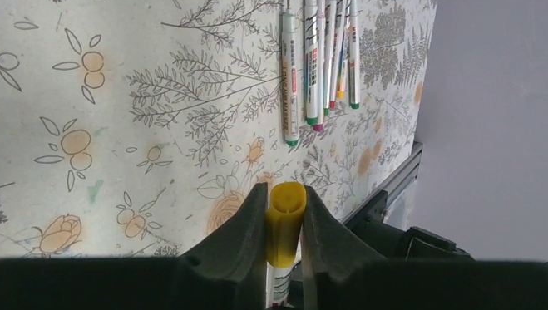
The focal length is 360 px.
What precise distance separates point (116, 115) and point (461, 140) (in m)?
0.65

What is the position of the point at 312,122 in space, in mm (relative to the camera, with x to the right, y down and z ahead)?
(34, -29, 316)

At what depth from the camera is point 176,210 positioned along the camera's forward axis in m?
0.23

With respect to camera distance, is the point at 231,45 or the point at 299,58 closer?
the point at 231,45

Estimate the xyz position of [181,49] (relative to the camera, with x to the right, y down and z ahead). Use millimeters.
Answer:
(-50, -58, 196)

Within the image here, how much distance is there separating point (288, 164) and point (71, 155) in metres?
0.18

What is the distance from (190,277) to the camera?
4.1cm

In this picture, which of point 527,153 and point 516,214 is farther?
point 516,214

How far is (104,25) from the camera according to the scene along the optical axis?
159mm

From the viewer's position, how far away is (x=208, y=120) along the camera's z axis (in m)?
0.23

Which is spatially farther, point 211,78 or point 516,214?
point 516,214

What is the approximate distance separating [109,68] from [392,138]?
1.514 feet

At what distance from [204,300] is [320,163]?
327 mm

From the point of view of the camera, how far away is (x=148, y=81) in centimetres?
18.4

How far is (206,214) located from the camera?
248mm

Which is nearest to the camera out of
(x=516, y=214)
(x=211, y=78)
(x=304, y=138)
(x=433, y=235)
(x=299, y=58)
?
(x=211, y=78)

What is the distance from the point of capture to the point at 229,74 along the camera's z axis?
0.752 feet

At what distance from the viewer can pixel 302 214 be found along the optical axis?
112 mm

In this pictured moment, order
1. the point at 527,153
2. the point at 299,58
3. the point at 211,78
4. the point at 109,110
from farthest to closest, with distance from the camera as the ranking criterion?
the point at 527,153
the point at 299,58
the point at 211,78
the point at 109,110

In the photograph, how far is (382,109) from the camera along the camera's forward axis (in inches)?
18.81

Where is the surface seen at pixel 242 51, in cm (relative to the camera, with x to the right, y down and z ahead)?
(-2.0, -6.7, 23.3)

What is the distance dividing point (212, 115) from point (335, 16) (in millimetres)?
147

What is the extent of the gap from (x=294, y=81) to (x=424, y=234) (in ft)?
0.94
